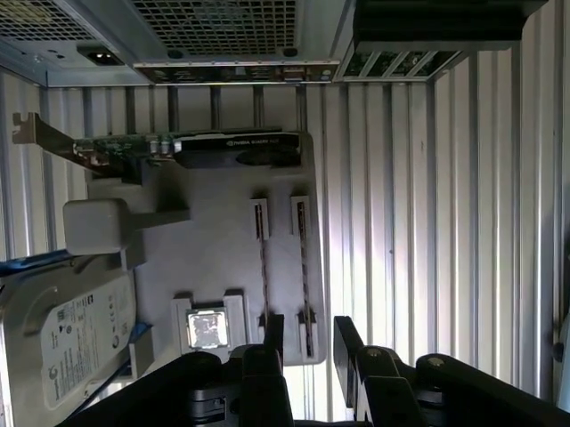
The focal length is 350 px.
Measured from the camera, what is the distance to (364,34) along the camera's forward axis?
0.605ft

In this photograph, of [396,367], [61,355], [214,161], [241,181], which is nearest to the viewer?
[396,367]

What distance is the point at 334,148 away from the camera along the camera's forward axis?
12.62 inches

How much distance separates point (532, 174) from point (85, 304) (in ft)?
1.295

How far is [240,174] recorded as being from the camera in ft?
1.035

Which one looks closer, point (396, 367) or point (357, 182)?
point (396, 367)

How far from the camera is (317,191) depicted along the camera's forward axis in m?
0.322

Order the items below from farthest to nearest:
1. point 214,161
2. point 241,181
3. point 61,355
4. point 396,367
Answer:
point 241,181, point 214,161, point 61,355, point 396,367

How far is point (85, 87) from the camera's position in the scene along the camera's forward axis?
0.318m

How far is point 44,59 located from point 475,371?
356 millimetres

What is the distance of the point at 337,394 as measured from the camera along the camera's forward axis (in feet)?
1.103

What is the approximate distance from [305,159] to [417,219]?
118 mm

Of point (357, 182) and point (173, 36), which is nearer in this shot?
point (173, 36)

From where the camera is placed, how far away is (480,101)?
1.056 ft

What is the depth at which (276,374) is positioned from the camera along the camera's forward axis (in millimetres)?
97

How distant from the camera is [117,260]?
0.956 feet

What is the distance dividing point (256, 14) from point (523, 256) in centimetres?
31.7

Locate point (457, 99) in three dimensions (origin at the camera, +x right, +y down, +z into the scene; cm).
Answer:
(15.8, -10.9, 32.1)

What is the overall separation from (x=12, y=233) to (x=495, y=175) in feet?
1.486

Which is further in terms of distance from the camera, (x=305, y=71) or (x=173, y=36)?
(x=305, y=71)

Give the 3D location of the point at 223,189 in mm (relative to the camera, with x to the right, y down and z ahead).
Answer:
(-56, -24, 316)

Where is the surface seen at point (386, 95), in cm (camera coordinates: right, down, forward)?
(9.1, -11.1, 31.9)

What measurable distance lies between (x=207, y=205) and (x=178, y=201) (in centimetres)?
2.6
